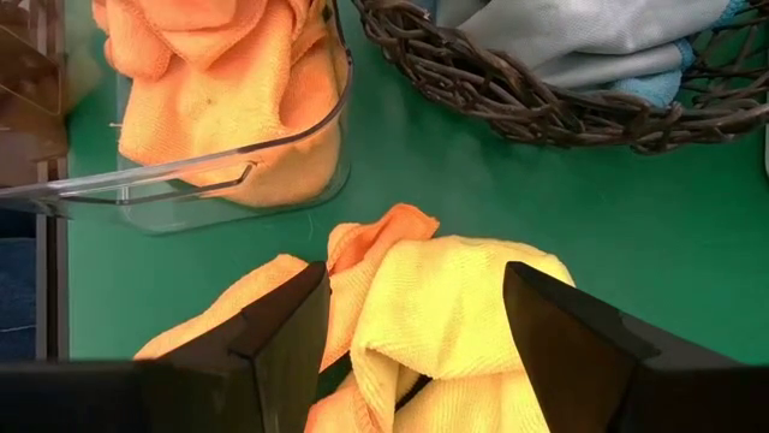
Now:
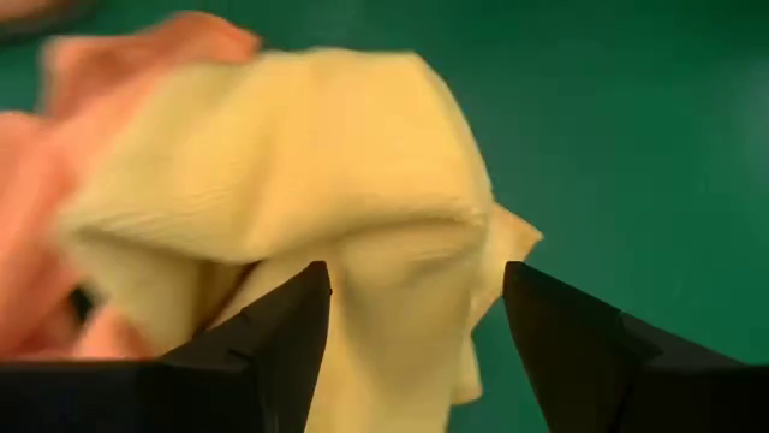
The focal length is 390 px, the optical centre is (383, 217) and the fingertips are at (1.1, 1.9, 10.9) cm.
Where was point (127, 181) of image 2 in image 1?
[387, 320]
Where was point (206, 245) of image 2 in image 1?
[421, 366]
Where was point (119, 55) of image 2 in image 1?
[367, 235]
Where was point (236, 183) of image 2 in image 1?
[440, 328]
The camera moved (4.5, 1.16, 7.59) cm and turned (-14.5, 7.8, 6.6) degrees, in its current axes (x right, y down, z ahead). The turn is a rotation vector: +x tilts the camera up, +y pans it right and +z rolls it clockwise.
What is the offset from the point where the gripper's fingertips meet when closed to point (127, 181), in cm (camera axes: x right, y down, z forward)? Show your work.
Same point in image 1: (387, 320)
Lens distortion: small
Corrected for the turn = (387, 320) rotated by (14.5, -7.8, -6.6) degrees = (340, 221)
Shift in x = 340 - 127 = 213 px
Pixels from centre = 340 - 383 = -43 px
Depth = (focal length × move right - pixels from centre × move ahead) / shift = (390 × 4.5 - (-43) × 7.59) / 213 = (1755 - (-326.37)) / 213 = 2081.37 / 213 = 9.8 cm
Right of the camera = (x - centre x) × depth / focal length = (127 - 383) × 9.8 / 390 = -6.4 cm
Down from the camera = (y - centre y) × depth / focal length = (181 - 217) × 9.8 / 390 = -0.9 cm
Offset = (right, down, depth) - fingertips = (-6.4, -0.9, 9.8) - (1.1, 1.9, 10.9) = (-7.5, -2.8, -1.1) cm
Between the fingers? no
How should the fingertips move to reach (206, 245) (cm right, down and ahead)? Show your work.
Same point in image 1: (421, 366)
Lens distortion: small
Corrected for the turn = (421, 366) rotated by (14.5, -7.8, -6.6) degrees = (377, 258)
Shift in x = 377 - 206 = 171 px
Pixels from centre = 377 - 383 = -6 px
Depth = (focal length × move right - pixels from centre × move ahead) / shift = (390 × 4.5 - (-6) × 7.59) / 171 = (1755 - (-45.54)) / 171 = 1800.54 / 171 = 10.5 cm
Right of the camera = (x - centre x) × depth / focal length = (206 - 383) × 10.5 / 390 = -4.8 cm
Down from the camera = (y - centre y) × depth / focal length = (245 - 217) × 10.5 / 390 = 0.8 cm
Offset = (right, down, depth) - fingertips = (-4.8, 0.8, 10.5) - (1.1, 1.9, 10.9) = (-5.9, -1.1, -0.4) cm
Between the fingers? no
